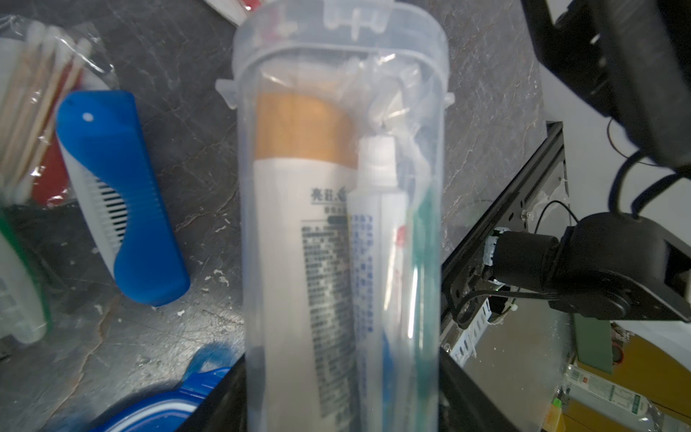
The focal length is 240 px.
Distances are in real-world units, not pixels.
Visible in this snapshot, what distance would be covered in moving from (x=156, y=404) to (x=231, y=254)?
81mm

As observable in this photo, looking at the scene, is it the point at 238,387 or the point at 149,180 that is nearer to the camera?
the point at 238,387

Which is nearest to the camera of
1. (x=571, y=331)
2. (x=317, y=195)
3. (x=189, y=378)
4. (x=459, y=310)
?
(x=317, y=195)

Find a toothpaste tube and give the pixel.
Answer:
[377, 243]

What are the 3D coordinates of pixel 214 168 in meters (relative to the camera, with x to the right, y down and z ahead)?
(-0.075, -0.028, 0.141)

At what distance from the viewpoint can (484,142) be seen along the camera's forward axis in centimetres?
30.7

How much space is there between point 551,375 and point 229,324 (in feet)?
2.223

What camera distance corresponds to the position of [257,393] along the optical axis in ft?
0.206

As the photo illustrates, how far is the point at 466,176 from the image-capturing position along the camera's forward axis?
0.288 m

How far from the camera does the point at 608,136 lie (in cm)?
40.6

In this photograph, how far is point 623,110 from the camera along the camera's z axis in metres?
0.084

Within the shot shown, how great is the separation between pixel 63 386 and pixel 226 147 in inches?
5.23

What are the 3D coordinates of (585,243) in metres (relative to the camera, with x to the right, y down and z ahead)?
(0.227, 0.022, 0.226)

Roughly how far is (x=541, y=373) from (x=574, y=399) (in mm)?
218

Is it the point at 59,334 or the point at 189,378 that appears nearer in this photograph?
the point at 59,334

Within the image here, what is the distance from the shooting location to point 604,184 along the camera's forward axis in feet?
1.454

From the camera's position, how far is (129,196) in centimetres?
11.4

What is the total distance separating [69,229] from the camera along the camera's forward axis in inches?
4.31

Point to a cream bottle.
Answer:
(299,261)
